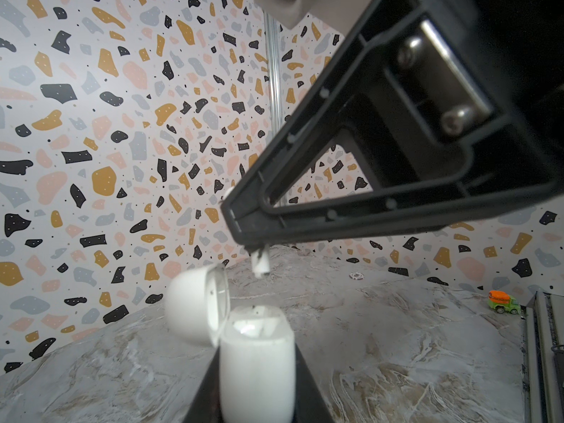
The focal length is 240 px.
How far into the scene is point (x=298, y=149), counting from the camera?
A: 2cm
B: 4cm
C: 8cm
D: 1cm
C

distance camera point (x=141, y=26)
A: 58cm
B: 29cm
A

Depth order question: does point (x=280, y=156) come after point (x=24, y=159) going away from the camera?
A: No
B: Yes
A

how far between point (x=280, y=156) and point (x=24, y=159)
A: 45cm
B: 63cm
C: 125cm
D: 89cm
B

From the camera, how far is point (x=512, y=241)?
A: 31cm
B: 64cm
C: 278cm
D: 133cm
B

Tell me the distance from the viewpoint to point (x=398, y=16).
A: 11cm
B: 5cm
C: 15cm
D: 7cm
D

